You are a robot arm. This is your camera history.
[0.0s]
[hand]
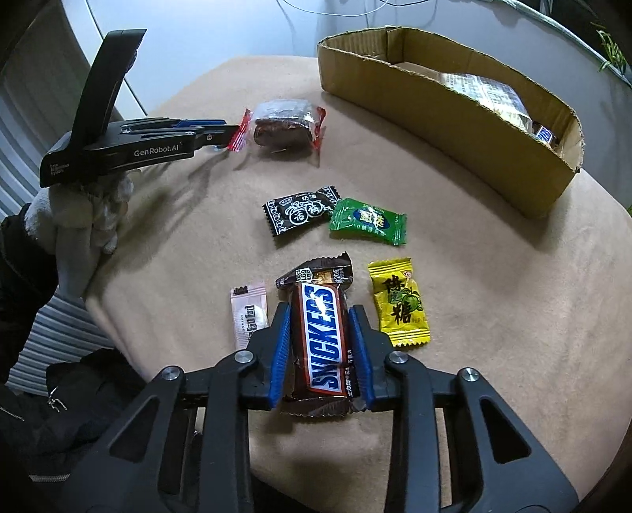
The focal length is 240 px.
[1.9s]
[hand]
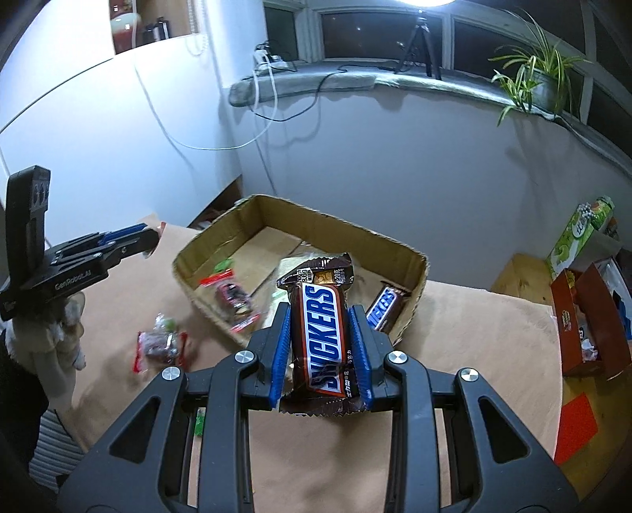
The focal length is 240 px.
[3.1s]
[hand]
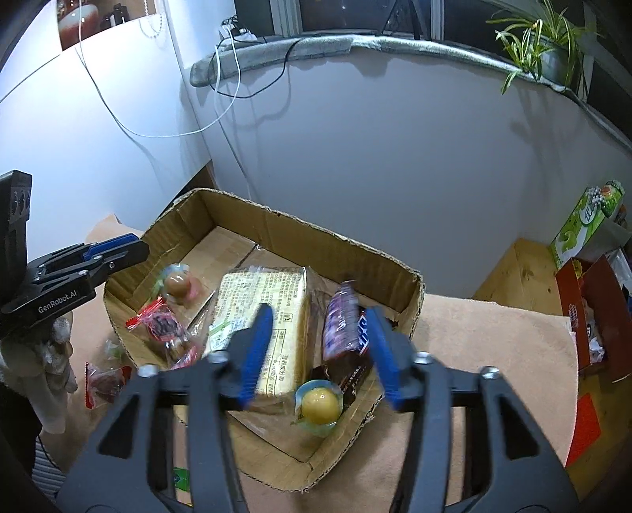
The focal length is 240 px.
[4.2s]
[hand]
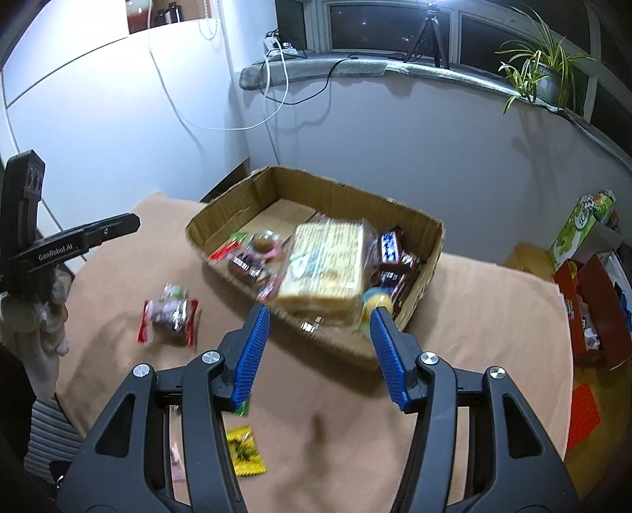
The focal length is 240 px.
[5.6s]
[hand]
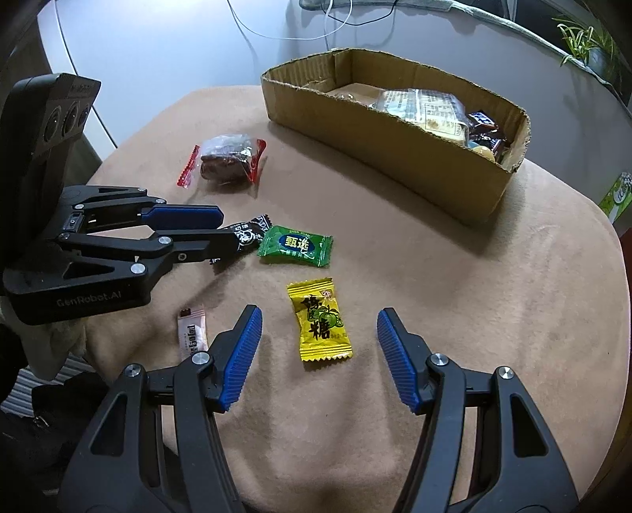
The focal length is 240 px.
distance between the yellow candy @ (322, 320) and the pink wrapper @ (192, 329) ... 8 centimeters.
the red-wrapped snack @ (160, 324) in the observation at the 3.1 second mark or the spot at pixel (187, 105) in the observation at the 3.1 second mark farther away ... The spot at pixel (187, 105) in the observation at the 3.1 second mark.
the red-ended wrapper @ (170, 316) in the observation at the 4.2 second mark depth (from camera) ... 22 centimeters.
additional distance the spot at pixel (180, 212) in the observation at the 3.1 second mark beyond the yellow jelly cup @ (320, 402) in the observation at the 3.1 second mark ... 11 centimeters.
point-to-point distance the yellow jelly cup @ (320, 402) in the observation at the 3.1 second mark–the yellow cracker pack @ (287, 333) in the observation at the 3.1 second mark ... 5 centimeters.
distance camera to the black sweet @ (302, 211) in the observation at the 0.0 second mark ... 15 centimeters.
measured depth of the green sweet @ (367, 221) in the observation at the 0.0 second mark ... 14 centimeters.
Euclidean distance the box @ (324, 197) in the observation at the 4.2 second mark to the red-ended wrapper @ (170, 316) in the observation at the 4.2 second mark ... 24 centimeters.
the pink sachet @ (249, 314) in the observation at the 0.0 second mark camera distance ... 13 centimeters.
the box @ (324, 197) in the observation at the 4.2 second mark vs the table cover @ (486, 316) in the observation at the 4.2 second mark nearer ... The table cover.
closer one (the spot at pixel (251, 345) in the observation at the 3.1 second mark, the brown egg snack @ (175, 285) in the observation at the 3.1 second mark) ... The spot at pixel (251, 345) in the observation at the 3.1 second mark.
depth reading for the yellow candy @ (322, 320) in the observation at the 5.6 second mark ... 13 centimeters.
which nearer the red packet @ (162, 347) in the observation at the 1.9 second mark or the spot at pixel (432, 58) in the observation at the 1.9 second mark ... The red packet @ (162, 347) in the observation at the 1.9 second mark.
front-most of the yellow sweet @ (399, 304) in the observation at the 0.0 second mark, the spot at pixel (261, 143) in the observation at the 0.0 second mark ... The yellow sweet @ (399, 304) in the observation at the 0.0 second mark.
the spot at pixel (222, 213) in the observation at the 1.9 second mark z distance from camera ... 87 centimeters.
